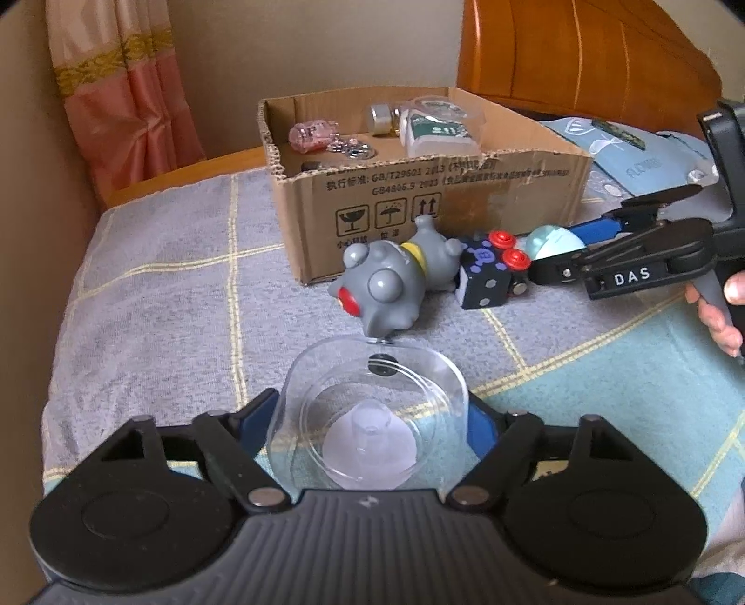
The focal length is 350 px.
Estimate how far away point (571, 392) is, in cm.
17.1
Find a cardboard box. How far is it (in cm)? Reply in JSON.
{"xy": [419, 200], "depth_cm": 20.2}
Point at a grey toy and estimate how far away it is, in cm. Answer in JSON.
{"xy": [391, 279], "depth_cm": 17.6}
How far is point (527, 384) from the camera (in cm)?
17.6
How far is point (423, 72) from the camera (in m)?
0.799
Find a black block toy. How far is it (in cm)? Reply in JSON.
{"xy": [489, 275], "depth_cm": 19.4}
